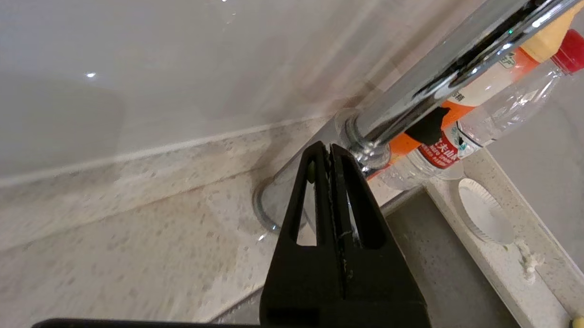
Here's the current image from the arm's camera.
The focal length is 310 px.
1. How much distance separates the camera from the point at 17,138 (cm)?
12.4cm.
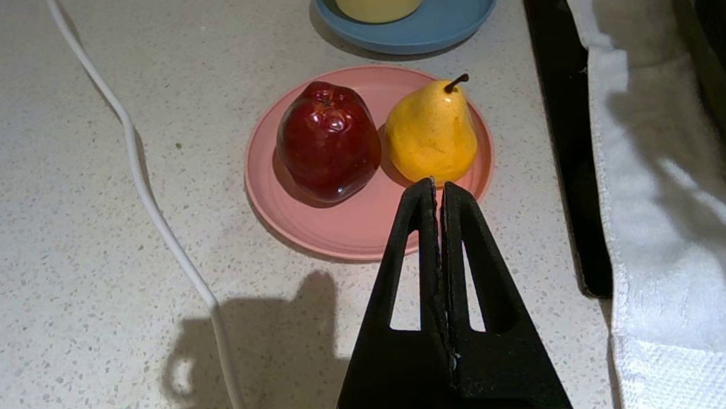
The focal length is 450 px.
2. How much distance separates the camera from the point at 220,213 (cm)?
37.5cm.
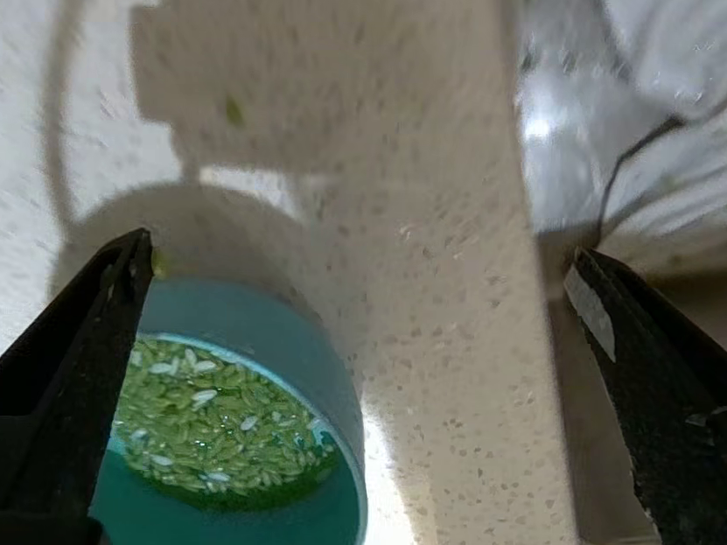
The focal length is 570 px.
3. How much distance separates the camera from the point at 306,28 (cm)?
16.0cm.
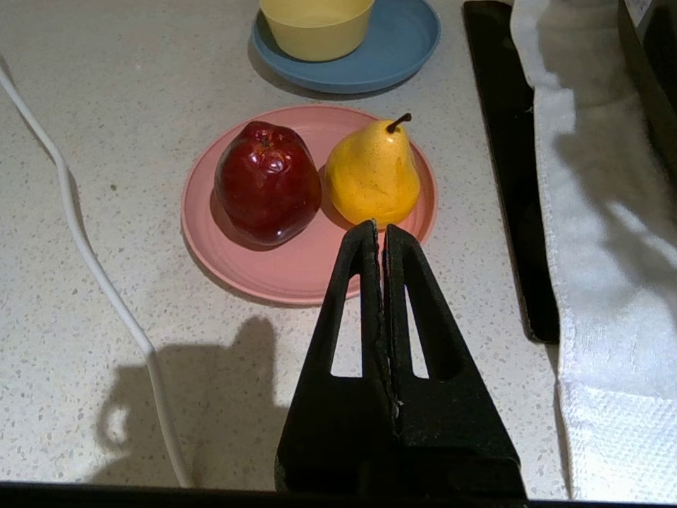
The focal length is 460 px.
4. How much distance separates the camera from the point at 22,388 (cm)?
30.6cm.
